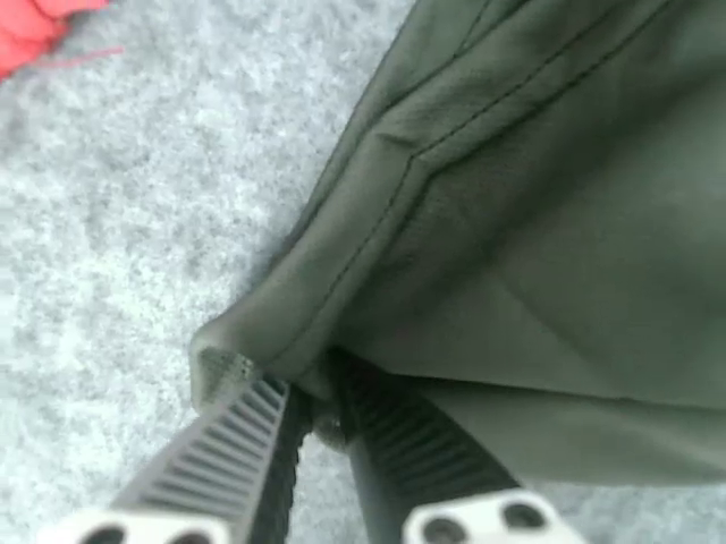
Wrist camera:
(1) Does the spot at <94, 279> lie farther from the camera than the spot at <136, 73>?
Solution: yes
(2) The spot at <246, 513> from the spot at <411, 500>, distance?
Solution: roughly 1.0 in
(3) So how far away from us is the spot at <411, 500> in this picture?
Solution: roughly 3.0 in
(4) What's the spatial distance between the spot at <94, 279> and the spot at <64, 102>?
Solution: roughly 1.5 in
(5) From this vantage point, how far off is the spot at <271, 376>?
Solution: roughly 4.4 in
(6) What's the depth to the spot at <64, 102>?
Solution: roughly 3.7 in
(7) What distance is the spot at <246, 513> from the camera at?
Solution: roughly 3.1 in
